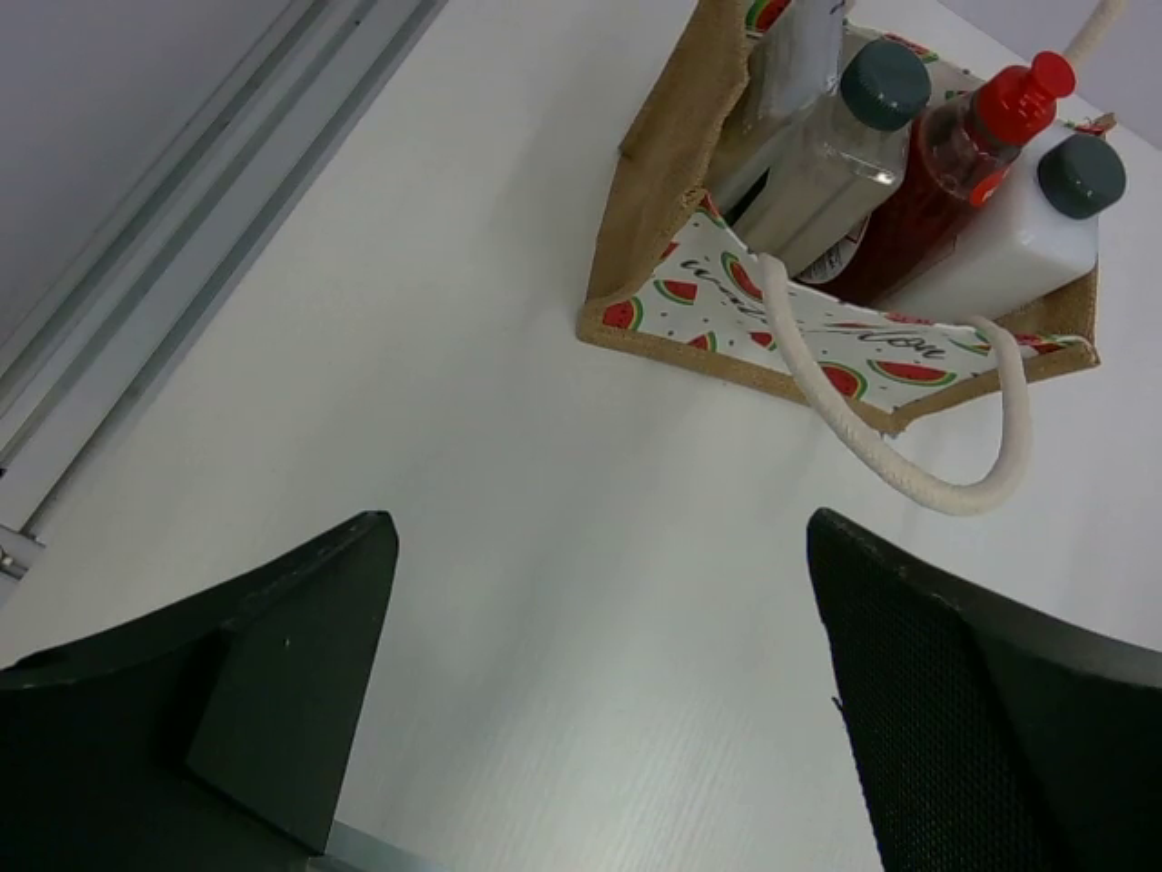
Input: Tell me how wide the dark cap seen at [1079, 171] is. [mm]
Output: 36 millimeters
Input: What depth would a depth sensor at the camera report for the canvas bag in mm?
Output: 392 millimeters
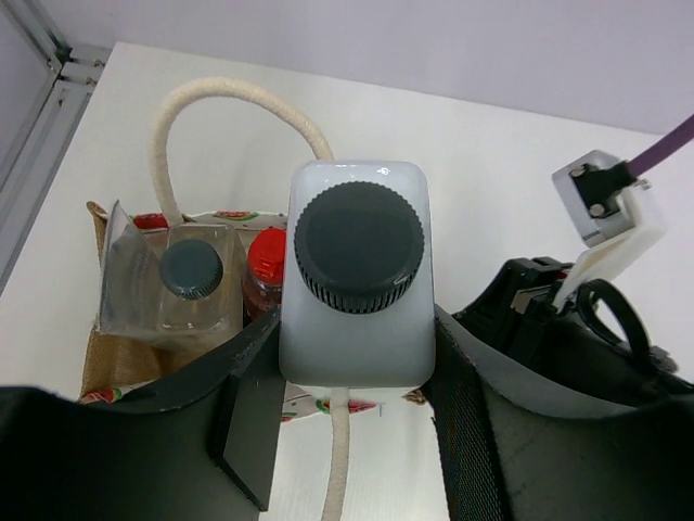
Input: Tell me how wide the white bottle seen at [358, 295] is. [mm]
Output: 41 millimeters
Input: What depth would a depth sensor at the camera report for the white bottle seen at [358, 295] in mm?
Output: 100 millimeters
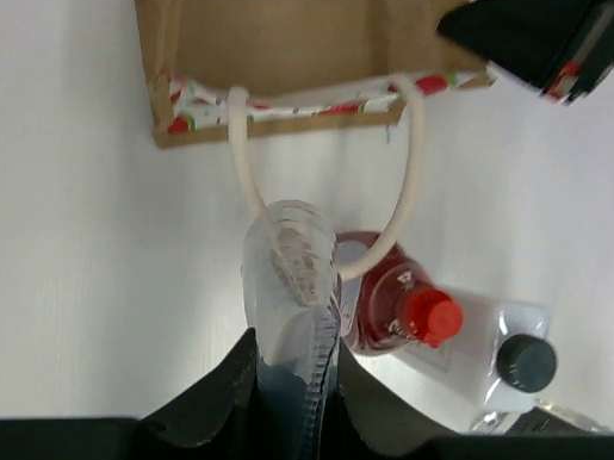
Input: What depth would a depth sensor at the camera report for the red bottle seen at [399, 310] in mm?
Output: 266 millimeters
